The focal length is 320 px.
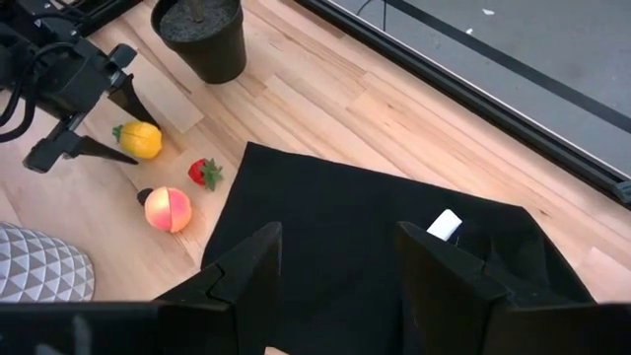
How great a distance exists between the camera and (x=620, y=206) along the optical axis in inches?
14.16

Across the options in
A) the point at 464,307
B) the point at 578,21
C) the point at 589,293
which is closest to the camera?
the point at 464,307

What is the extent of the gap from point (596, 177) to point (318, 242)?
1.060 ft

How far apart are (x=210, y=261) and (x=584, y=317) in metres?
0.370

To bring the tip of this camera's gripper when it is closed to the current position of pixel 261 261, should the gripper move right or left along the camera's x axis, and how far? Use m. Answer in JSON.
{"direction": "left", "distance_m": 0.023}

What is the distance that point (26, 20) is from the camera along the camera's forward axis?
1.631ft

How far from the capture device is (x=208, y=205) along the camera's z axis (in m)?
0.406

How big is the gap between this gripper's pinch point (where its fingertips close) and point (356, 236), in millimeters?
266

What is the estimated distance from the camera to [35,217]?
0.422 metres

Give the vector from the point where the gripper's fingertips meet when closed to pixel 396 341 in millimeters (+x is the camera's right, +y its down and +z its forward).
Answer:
(72, 142, 207)

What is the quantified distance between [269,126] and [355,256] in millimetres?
213

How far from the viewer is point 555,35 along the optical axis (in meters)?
1.549

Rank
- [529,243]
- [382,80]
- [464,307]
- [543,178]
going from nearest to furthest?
1. [464,307]
2. [529,243]
3. [543,178]
4. [382,80]

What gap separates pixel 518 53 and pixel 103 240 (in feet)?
5.960

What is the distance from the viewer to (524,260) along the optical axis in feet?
1.046

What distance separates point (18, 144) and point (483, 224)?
0.653 m

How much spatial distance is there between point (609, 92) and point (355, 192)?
1650mm

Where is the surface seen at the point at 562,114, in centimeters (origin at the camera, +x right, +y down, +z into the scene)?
(107.4, -27.9, 137.0)

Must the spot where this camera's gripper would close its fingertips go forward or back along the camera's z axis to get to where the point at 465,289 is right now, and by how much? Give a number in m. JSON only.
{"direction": "back", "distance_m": 0.041}

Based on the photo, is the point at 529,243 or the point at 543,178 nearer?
the point at 529,243

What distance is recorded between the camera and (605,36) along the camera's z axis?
4.977 ft

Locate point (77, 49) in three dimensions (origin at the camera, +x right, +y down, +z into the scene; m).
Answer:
(-0.248, -0.137, 0.335)

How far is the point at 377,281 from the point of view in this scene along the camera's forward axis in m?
0.344

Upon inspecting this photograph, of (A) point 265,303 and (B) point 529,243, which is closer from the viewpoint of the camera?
(A) point 265,303

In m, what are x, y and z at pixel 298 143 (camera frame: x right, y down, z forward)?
(-0.020, -0.049, 0.433)

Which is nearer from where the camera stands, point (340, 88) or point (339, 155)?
point (339, 155)

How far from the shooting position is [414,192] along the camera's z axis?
0.385 metres
